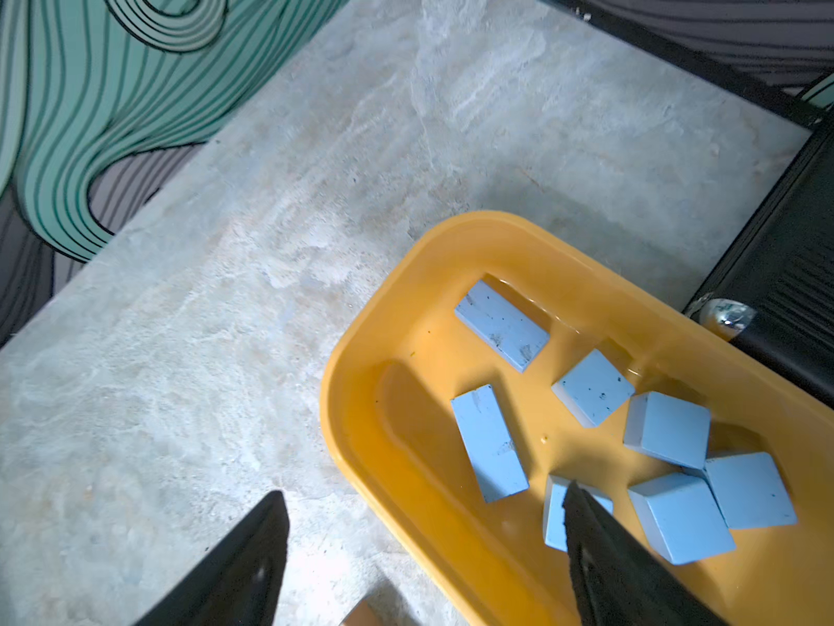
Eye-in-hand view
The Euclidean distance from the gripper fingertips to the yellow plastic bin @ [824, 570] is 18.4 centimetres.
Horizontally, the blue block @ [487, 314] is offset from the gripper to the right.
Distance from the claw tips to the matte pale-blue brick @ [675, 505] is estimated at 15.8 centimetres.
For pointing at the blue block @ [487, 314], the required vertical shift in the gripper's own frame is down.
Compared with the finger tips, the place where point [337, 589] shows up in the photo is lower.
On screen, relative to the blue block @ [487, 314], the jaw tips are lower.
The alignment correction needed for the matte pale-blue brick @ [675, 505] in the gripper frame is 12.8 centimetres to the right and 7.3 centimetres down.
